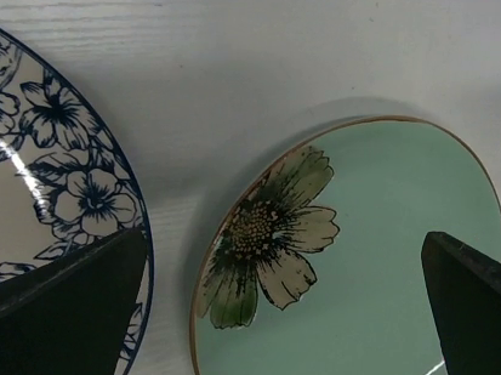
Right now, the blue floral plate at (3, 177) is 11.4 centimetres from the gripper tips.
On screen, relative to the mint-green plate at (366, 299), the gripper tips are higher.
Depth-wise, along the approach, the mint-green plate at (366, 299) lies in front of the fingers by 4.2 centimetres.
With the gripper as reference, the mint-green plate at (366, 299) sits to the right.
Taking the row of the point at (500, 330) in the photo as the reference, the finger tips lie above it.
